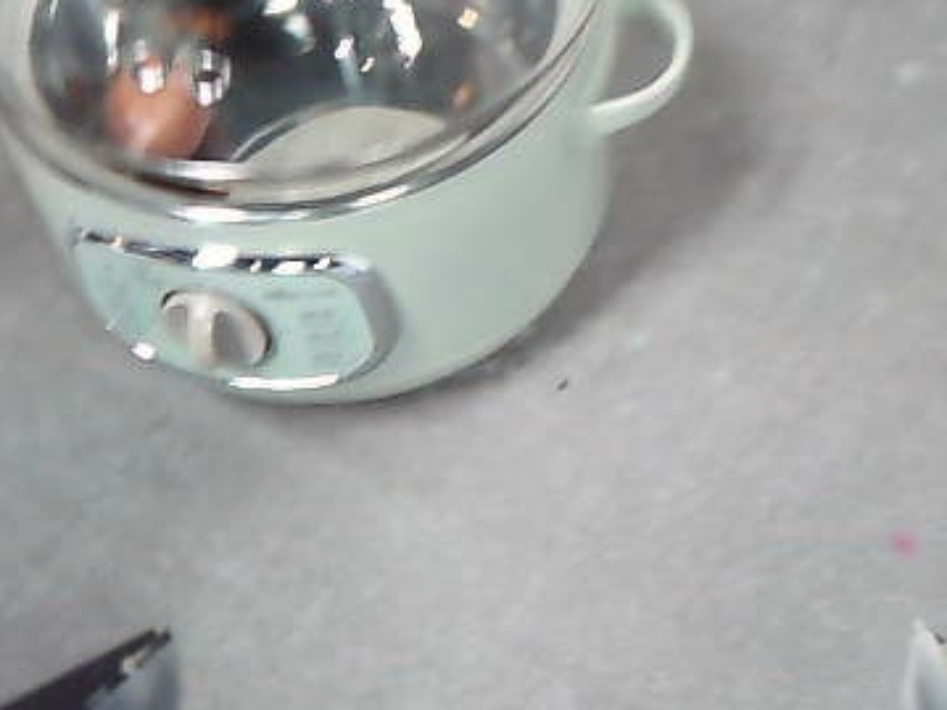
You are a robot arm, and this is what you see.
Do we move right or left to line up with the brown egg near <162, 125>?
Left, that's it.

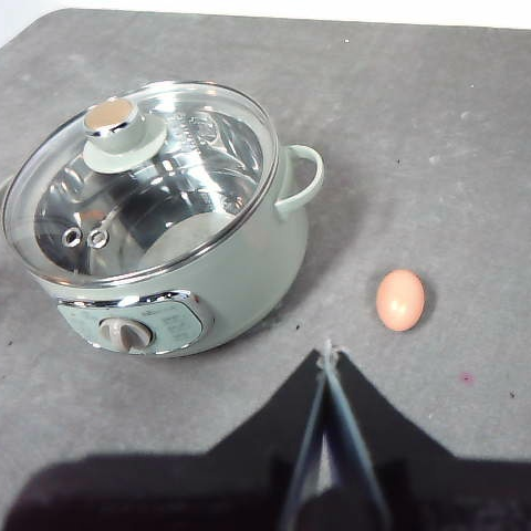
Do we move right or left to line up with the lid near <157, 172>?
Left, that's it.

